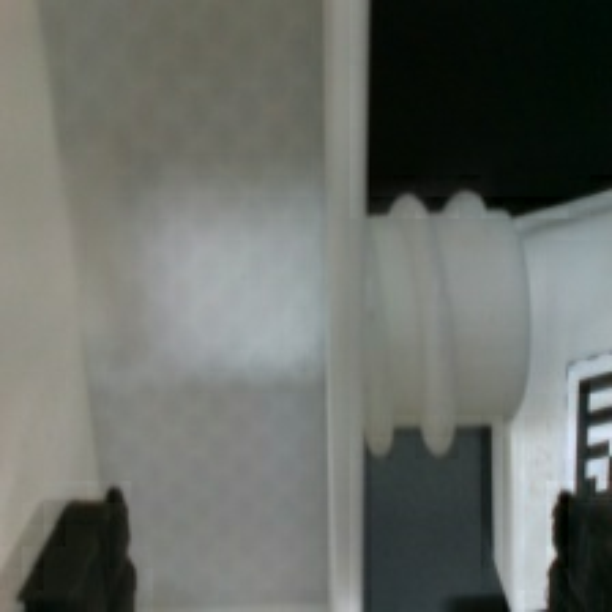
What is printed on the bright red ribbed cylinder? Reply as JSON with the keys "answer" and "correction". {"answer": null, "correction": "The ribbed cylinder is white, not bright red, and no print is visible on it."}
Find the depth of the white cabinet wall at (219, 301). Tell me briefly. Roughly 10.3 centimetres from the viewpoint.
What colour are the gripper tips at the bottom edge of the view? black
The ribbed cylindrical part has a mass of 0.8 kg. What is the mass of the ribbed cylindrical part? The ribbed cylindrical part has a mass of 0.8 kg.
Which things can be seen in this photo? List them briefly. ribbed cylinder, pale panels, black-and-white marker, dark gripper tips
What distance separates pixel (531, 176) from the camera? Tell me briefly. Close to 9.8 centimetres.
